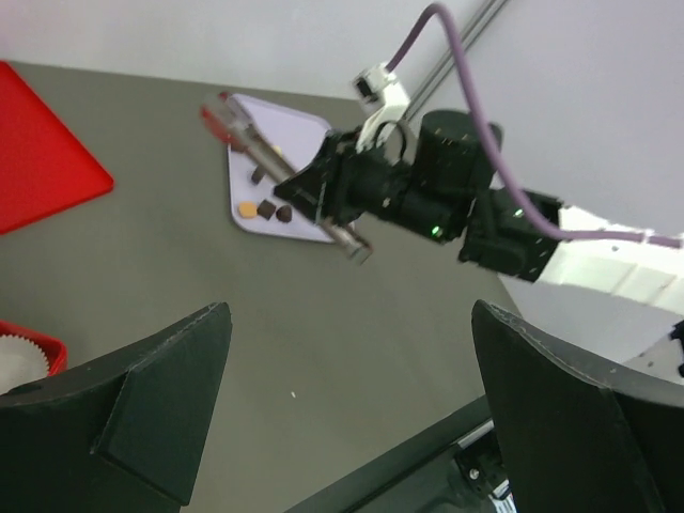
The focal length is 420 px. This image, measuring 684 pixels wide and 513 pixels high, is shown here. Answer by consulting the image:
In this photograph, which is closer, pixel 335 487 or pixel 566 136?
pixel 335 487

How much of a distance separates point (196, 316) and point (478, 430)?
0.665 metres

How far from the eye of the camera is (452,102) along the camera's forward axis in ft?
3.314

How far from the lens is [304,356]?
589 millimetres

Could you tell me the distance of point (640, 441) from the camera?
0.203 ft

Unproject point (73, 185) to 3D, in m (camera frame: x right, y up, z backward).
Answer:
(-0.362, 0.095, -0.545)

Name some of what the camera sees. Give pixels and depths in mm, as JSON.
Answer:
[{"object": "pale tray", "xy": [306, 135], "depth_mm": 834}]

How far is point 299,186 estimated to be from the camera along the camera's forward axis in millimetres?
447

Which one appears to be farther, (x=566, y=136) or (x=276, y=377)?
(x=566, y=136)

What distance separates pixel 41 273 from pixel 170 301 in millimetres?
145

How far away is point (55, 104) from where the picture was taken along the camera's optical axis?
59.6 centimetres

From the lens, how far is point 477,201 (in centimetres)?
36.1

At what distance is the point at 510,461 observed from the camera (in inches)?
4.45

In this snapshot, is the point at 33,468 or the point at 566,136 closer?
the point at 33,468

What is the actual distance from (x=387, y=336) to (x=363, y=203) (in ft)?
1.063

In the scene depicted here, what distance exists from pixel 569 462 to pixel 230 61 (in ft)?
2.710

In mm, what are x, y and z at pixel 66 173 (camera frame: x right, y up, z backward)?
(-374, 111, -550)

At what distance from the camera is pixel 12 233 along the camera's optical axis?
1.588 feet
